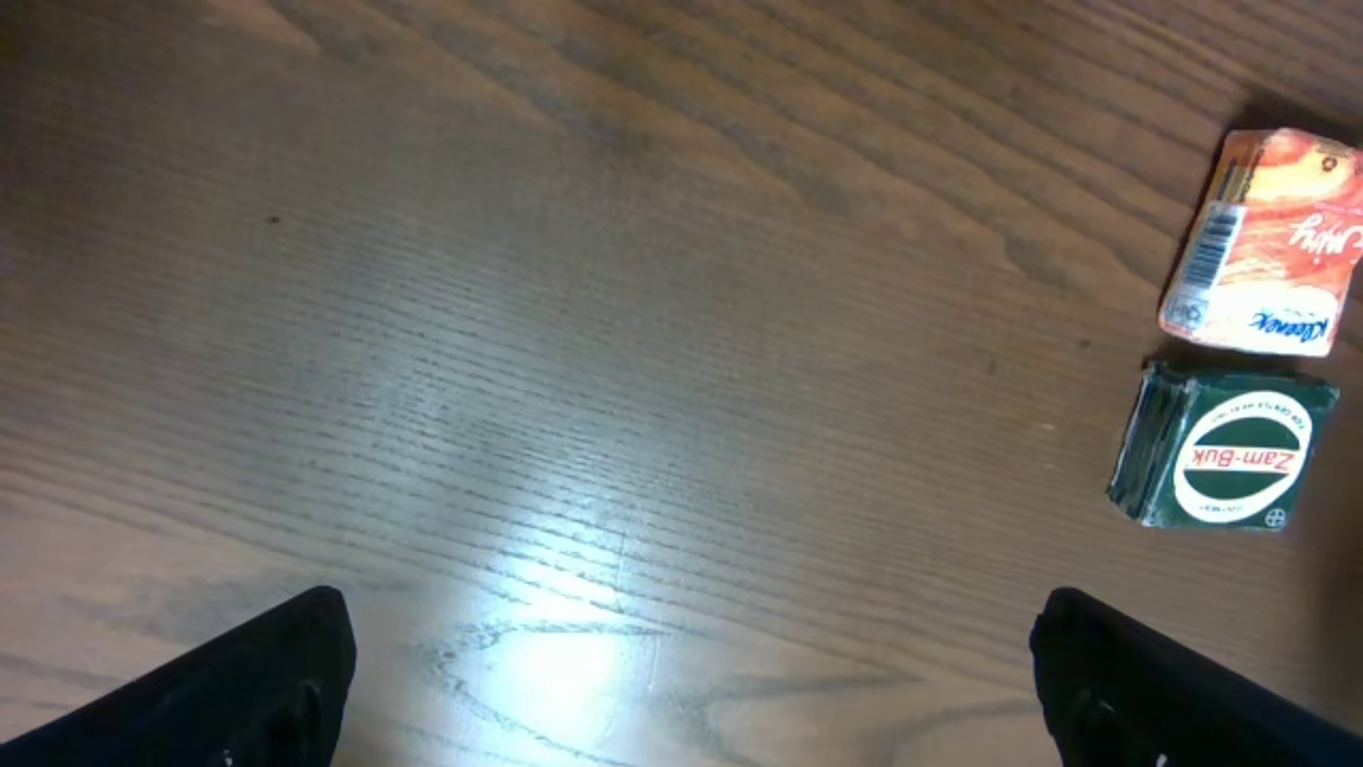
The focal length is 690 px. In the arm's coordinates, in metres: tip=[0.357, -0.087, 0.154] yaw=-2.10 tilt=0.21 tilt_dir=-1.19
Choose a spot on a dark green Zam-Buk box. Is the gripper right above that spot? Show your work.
Dark green Zam-Buk box: pixel (1223, 429)
Spot straight below the gripper: (625, 348)
Error right in the image ≈ 0.222 m
Error up in the image ≈ -0.028 m
Image right, in the arm's axes = (cos(yaw), sin(yaw)) = (cos(-2.10), sin(-2.10)) = (-0.505, -0.863)
Image up, in the arm's axes = (-sin(yaw), cos(yaw)) = (0.863, -0.505)
Move = error right × image right + error up × image up = 0.222 × (-0.505, -0.863) + (-0.028) × (0.863, -0.505) = (-0.136, -0.177) m
Goal = tip + move = (0.357, -0.087) + (-0.136, -0.177) = (0.221, -0.264) m
Length of the move = √((-0.136)² + (-0.177)²) = 0.223 m
Lined up (within 0.02 m)? 0.223 ≥ 0.02, so no
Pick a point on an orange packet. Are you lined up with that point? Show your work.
Orange packet: pixel (1257, 290)
Spot straight below the gripper: (625, 348)
Error right in the image ≈ 0.218 m
Error up in the image ≈ 0.025 m
Image right, in the arm's axes = (cos(yaw), sin(yaw)) = (cos(-2.10), sin(-2.10)) = (-0.505, -0.863)
Image up, in the arm's axes = (-sin(yaw), cos(yaw)) = (0.863, -0.505)
Move = error right × image right + error up × image up = 0.218 × (-0.505, -0.863) + 0.025 × (0.863, -0.505) = (-0.089, -0.201) m
Goal = tip + move = (0.357, -0.087) + (-0.089, -0.201) = (0.268, -0.288) m
Length of the move = √((-0.089)² + (-0.201)²) = 0.220 m
Lined up (within 0.02 m)? 0.220 ≥ 0.02, so no
